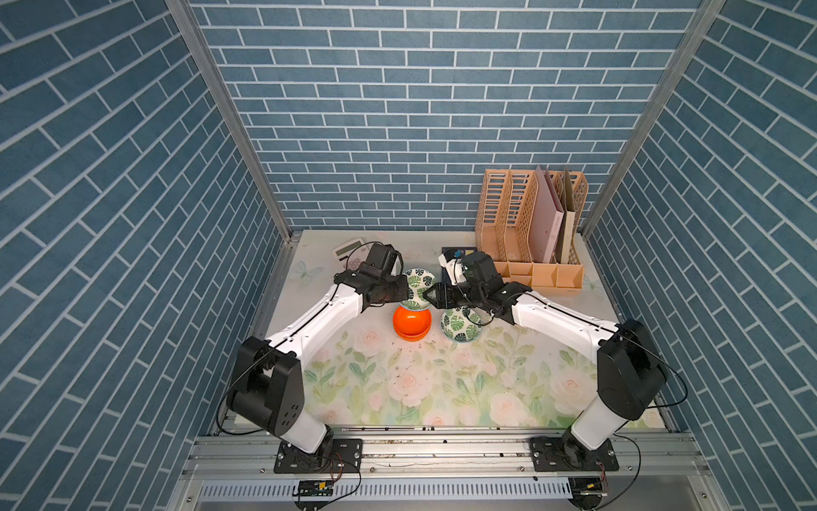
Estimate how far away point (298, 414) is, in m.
0.483
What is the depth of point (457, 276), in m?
0.785
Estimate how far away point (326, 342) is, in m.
0.533
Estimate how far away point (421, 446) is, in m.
0.774
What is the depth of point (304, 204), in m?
1.168
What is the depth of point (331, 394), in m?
0.849
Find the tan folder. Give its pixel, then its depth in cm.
(567, 237), 94.8 cm
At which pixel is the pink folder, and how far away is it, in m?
(545, 235), 0.975 m
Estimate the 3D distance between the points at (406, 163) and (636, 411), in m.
0.874
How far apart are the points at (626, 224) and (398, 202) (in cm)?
78.0
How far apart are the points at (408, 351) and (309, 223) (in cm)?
66.2
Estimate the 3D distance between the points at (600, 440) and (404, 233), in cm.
88.6
